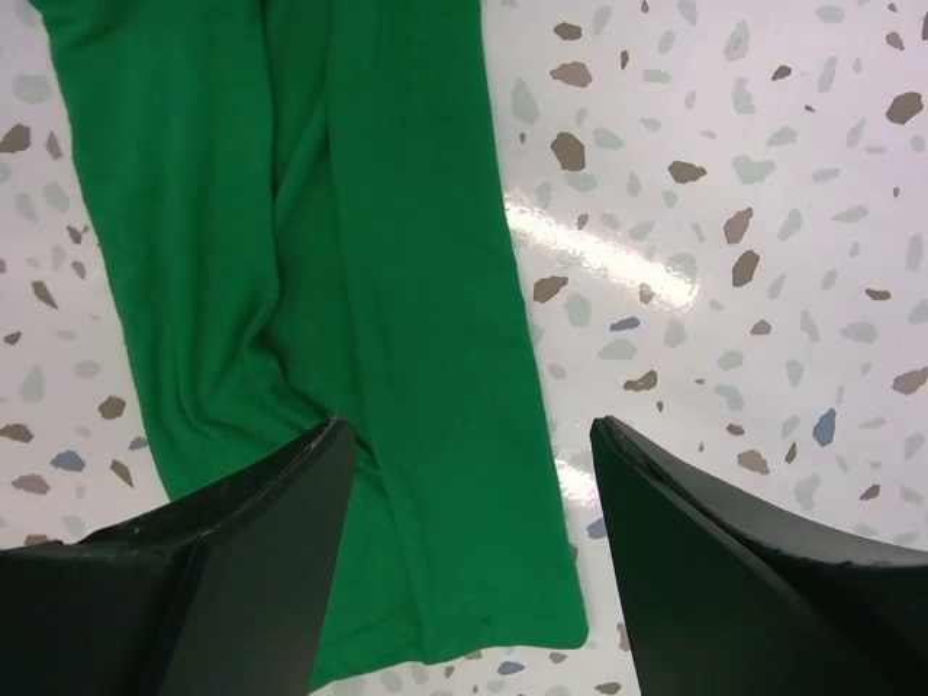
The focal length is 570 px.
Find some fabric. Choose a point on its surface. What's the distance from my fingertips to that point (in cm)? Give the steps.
Where the fingertips would meet: pixel (470, 425), depth ≈ 14.9 cm
Fabric: pixel (284, 158), depth ≈ 28.8 cm
Ahead = object depth − fingertip depth = 28.8 − 14.9 = 13.9 cm
Right of the fingertips ≈ -9.5 cm
Down from the fingertips ≈ -11.8 cm
Straight-line distance = √(ahead² + right² + down²) = √(13.9² + (-9.5)² + (-11.8)²) = 20.6 cm
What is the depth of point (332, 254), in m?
0.296
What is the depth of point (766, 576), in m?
0.060
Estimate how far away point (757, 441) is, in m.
0.320
